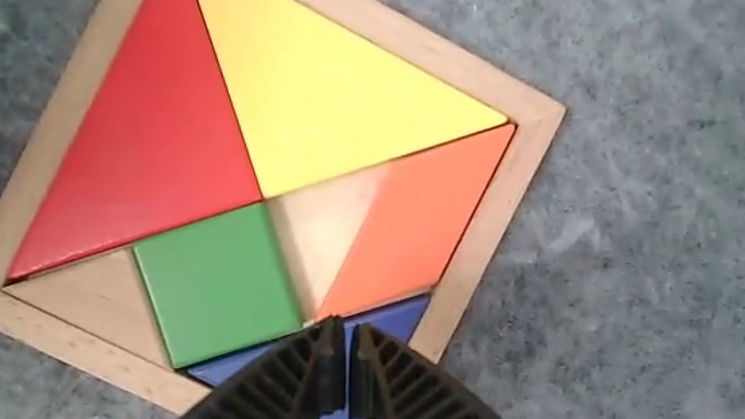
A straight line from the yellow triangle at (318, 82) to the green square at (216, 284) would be 2.4in long.
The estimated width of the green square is 1.4in.
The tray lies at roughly 6.8in from the camera.
